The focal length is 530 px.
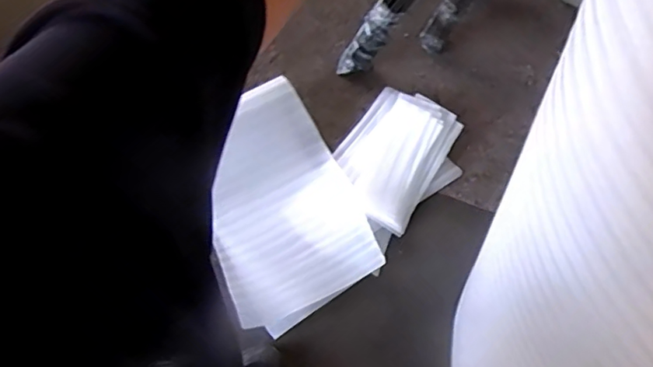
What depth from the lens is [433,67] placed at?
5.567 feet

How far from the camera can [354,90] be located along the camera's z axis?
165.1 centimetres

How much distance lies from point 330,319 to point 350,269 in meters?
0.138

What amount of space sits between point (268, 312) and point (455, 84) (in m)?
0.925

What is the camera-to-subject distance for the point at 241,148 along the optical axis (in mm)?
1470

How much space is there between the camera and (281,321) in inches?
52.30

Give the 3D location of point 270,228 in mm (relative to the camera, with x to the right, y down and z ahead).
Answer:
(-152, 122, 1449)

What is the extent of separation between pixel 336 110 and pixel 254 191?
38.0 cm

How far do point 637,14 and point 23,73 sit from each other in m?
0.463

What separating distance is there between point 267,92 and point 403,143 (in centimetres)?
41.4

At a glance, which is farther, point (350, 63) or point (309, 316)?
point (350, 63)

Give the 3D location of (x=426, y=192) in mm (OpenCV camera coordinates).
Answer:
(287, 26, 1527)

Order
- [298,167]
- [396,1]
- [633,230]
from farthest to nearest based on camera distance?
[298,167] → [396,1] → [633,230]

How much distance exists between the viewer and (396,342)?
4.509 feet

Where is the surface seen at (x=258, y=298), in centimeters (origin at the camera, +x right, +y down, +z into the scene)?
(-17.3, 29.1, 134.8)

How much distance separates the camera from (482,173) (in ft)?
5.192

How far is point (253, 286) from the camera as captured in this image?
1366 millimetres

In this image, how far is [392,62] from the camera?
169.4 centimetres

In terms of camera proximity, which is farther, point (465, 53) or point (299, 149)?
point (465, 53)

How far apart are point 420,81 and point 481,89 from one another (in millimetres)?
193

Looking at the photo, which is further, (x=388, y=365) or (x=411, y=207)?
(x=411, y=207)

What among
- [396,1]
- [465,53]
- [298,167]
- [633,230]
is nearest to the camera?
[633,230]

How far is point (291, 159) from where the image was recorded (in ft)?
4.951
